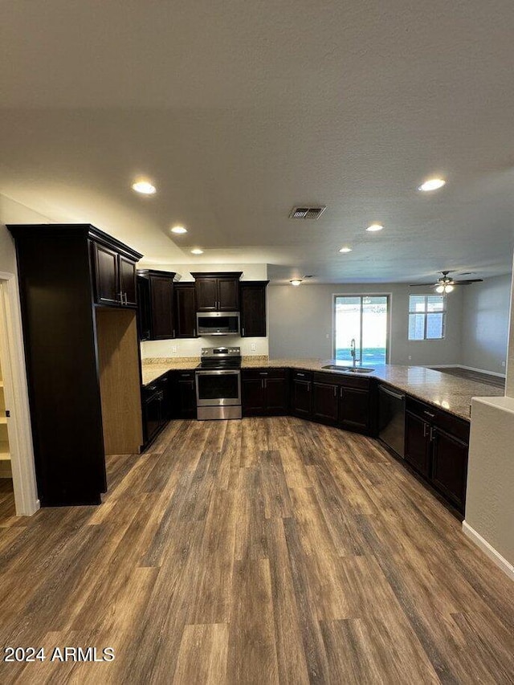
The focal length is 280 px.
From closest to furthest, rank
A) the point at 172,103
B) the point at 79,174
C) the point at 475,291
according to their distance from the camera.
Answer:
the point at 172,103
the point at 79,174
the point at 475,291

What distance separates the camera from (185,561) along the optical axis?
1.97m

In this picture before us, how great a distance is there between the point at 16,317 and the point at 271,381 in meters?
3.49

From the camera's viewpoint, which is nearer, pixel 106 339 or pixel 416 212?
pixel 416 212

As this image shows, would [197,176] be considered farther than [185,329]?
No

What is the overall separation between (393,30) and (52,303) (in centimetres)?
281

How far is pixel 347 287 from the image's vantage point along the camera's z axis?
8.79 meters

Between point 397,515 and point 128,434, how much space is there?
10.2ft

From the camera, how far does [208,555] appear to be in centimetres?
201

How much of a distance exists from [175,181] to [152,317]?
2.83 m

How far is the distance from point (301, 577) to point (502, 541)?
4.45 ft

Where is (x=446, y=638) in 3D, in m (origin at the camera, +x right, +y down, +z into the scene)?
(0.98, 1.53, 1.46)

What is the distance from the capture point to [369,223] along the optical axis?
9.94ft

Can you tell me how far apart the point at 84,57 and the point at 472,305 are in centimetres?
1070

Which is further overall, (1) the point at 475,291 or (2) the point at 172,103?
(1) the point at 475,291

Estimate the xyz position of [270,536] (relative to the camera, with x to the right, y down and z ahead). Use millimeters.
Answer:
(101, 1488, 2170)

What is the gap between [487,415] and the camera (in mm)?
2014

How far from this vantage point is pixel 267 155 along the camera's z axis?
1.74 m

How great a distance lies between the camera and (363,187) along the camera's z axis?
7.18ft

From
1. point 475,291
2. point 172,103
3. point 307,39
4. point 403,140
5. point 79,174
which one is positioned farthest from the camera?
point 475,291

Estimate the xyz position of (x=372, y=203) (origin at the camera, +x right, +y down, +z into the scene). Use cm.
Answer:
(101, -122, 249)

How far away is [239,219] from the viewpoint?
9.41 ft

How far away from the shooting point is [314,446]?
3.74 metres
